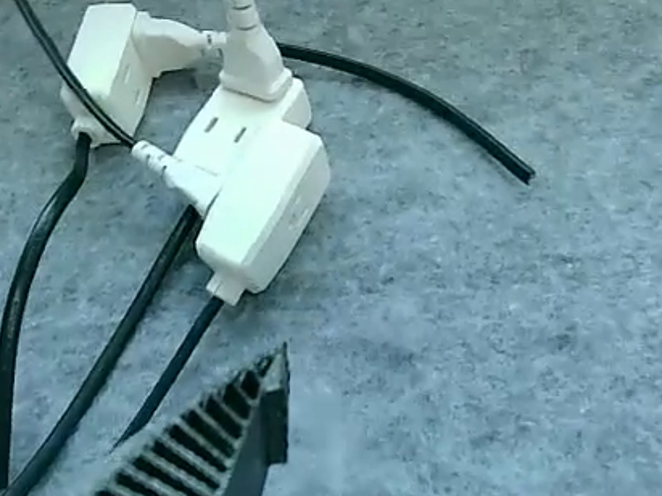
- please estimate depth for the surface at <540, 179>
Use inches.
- approximately 9.3 inches
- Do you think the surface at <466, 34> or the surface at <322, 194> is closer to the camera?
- the surface at <322, 194>
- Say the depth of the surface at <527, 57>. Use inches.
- approximately 10.5 inches
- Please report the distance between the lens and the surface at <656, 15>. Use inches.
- approximately 10.6 inches
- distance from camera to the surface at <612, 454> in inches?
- approximately 7.3 inches
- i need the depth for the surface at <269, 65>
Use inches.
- approximately 9.3 inches
